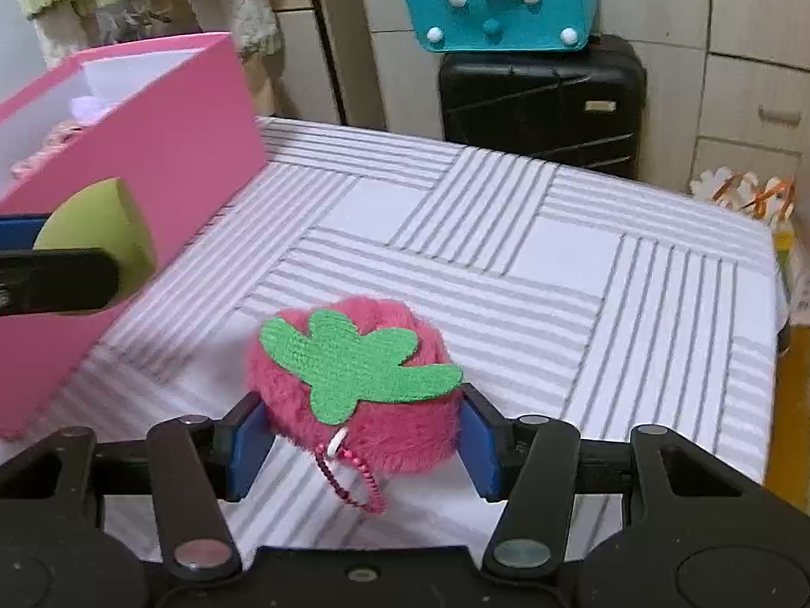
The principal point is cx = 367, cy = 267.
<question>Could you estimate the x, y, z coordinates of the pink fluffy strawberry plush relative to the camera? I'd like them in meters, and the axes are x right, y down, z forward.</question>
<answer>(0.002, 0.031, 0.134)</answer>
